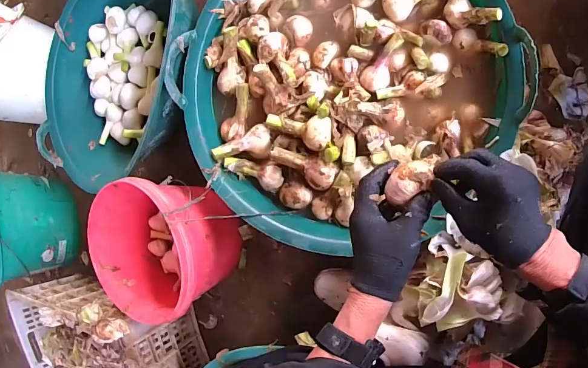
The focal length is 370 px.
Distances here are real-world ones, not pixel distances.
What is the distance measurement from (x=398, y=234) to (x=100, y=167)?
0.754m

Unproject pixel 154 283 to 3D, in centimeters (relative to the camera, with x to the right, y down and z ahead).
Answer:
(-30.4, 21.3, 73.4)

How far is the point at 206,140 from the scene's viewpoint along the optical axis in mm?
632

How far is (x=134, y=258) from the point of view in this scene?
0.728 meters

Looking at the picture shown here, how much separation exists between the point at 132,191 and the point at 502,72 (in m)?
0.711

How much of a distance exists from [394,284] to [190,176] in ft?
2.240

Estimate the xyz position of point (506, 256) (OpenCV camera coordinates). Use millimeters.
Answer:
(177, 69, 281)

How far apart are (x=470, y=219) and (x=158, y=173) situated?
78.2 centimetres

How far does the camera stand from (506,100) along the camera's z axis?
45.0cm

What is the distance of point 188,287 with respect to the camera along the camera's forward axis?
0.583 m

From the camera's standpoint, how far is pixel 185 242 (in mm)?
575

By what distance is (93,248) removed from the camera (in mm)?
650

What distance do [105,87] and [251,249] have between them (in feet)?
1.745

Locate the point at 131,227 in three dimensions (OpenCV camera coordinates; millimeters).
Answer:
(-344, 99, 725)

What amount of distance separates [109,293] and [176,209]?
0.258 metres

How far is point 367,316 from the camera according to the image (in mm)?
326

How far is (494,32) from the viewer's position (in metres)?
0.454

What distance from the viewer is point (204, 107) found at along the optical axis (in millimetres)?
642
